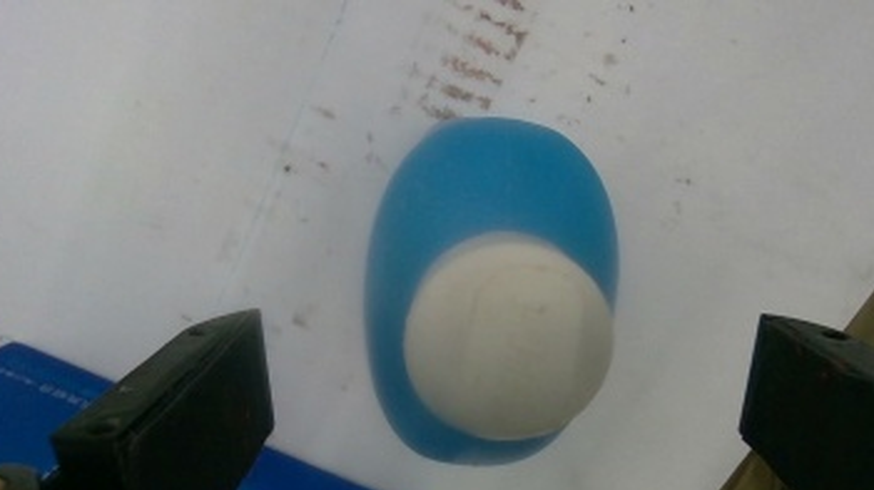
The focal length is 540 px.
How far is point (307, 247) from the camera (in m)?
0.27
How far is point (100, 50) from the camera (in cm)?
23.8
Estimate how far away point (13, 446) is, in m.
0.22
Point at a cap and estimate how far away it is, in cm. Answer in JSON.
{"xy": [509, 339], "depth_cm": 7.2}
